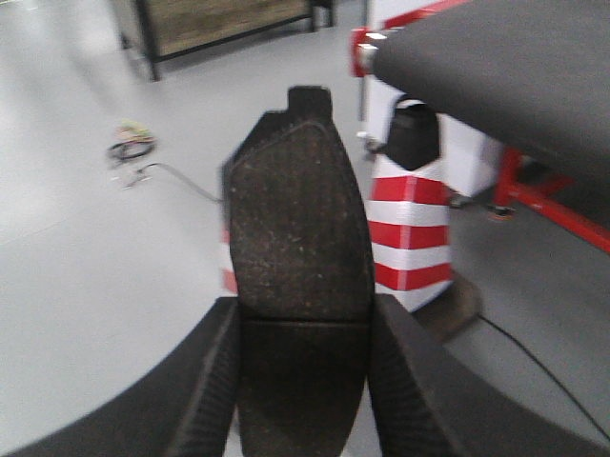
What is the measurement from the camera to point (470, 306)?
53.82 inches

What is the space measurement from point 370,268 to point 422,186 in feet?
3.330

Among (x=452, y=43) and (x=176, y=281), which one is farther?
(x=176, y=281)

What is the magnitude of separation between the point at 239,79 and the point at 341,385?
8.740 feet

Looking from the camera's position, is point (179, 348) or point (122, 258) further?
point (122, 258)

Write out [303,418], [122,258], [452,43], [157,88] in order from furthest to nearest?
[157,88] → [122,258] → [452,43] → [303,418]

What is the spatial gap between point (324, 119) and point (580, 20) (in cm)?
97.3

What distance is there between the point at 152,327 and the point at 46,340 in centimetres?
30.4

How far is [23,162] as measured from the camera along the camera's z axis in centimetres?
212.4

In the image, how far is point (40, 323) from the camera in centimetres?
139.4

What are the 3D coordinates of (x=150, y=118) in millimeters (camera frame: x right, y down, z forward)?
(-769, -471, 2338)

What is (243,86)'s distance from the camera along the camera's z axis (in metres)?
2.562

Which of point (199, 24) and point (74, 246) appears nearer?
point (74, 246)

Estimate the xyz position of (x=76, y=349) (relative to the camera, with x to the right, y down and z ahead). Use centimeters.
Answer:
(-62.8, 37.6, 130.1)

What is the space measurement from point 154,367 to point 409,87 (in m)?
0.873

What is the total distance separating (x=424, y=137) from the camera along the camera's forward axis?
1.031 meters

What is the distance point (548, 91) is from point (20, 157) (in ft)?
7.231

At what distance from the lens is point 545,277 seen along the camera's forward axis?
4.788ft

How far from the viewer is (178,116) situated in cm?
233.4

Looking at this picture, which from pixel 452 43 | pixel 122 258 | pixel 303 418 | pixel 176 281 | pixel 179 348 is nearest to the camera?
pixel 179 348

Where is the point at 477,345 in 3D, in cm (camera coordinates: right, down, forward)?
(47.2, 36.2, 129.9)

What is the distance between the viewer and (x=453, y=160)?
1605 mm

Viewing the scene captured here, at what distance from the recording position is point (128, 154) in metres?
2.106
